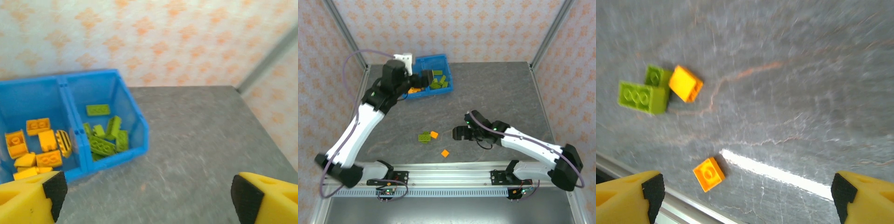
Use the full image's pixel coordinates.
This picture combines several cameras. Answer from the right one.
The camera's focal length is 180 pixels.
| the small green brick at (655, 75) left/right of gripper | Left |
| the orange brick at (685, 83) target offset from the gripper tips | Left by 0.08m, up by 0.00m, forward by 0.16m |
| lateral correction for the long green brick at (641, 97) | Left |
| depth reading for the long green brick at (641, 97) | 0.23m |
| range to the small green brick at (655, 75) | 0.25m |
